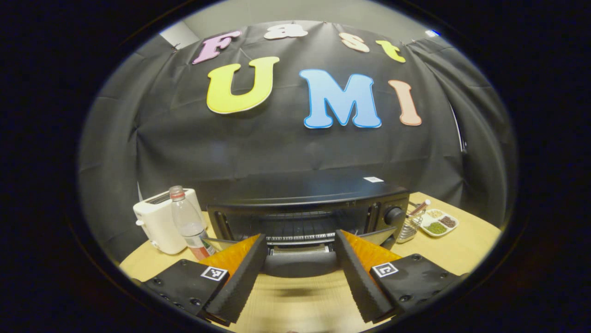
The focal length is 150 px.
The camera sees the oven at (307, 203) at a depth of 20.3 centimetres.
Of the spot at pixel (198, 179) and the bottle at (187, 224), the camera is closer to the bottle at (187, 224).
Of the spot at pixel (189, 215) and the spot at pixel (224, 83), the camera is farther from the spot at pixel (224, 83).
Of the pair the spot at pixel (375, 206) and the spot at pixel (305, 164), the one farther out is the spot at pixel (305, 164).
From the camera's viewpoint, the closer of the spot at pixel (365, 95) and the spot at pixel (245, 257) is the spot at pixel (245, 257).
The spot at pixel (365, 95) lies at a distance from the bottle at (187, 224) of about 79.8 centimetres.
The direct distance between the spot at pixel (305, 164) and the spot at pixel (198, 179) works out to 46.3 centimetres.
